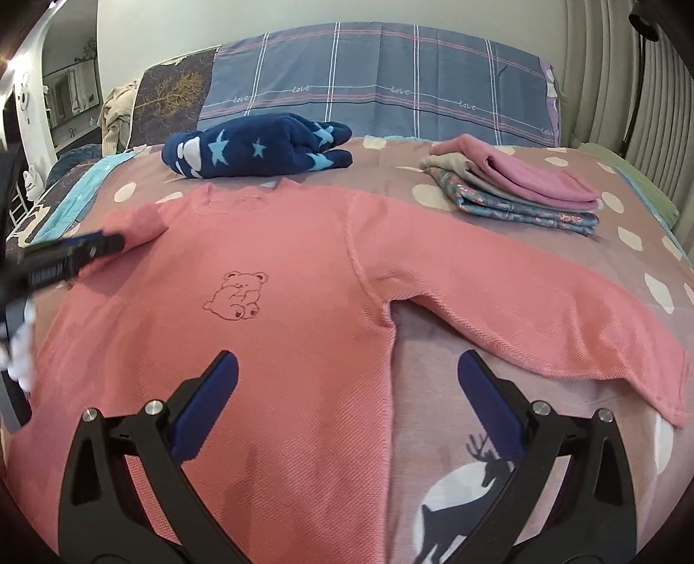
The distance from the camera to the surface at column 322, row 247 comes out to 9.4 inches.
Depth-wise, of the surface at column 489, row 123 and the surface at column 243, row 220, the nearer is the surface at column 243, row 220.
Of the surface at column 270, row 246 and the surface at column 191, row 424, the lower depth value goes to the surface at column 191, row 424.
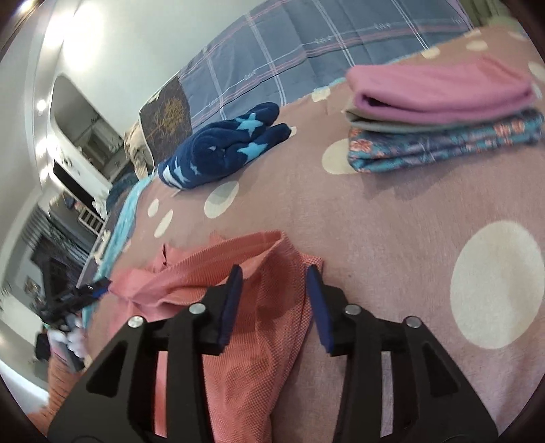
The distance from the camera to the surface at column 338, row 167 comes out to 7.9 inches.
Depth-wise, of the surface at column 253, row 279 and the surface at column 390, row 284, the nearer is the surface at column 390, row 284.
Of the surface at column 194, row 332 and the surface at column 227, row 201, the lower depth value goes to the surface at column 194, row 332.
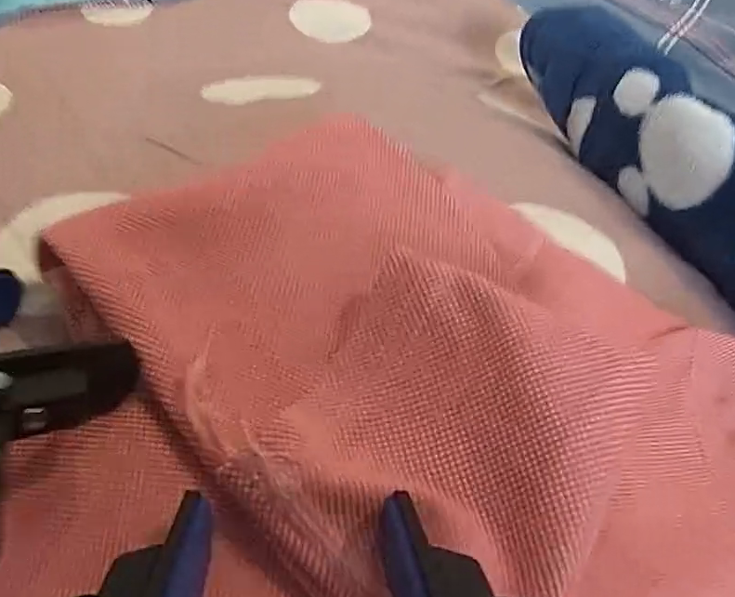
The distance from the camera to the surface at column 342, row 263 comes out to 6.9 inches.
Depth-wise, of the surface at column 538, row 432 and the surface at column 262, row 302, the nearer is the surface at column 538, row 432.
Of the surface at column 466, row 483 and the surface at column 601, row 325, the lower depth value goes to the surface at column 466, row 483.
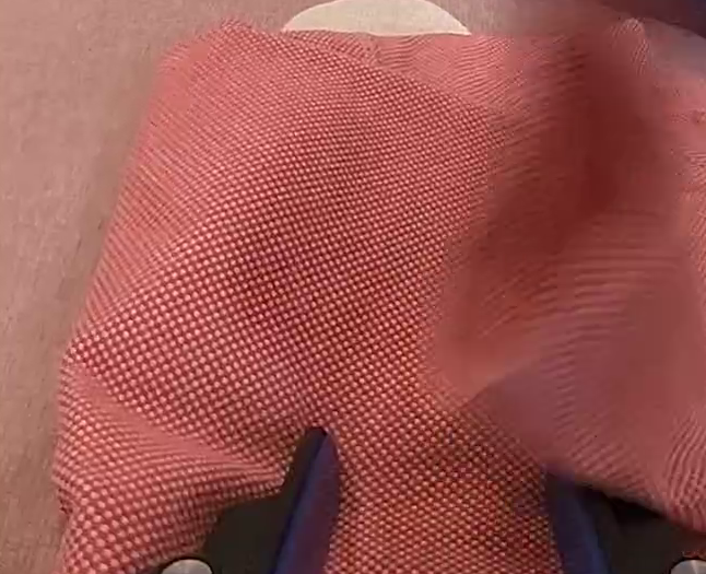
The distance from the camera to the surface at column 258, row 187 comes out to 5.5 inches.
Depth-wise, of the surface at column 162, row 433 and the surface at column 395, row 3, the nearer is the surface at column 162, row 433.
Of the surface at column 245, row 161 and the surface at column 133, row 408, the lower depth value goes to the surface at column 133, row 408.
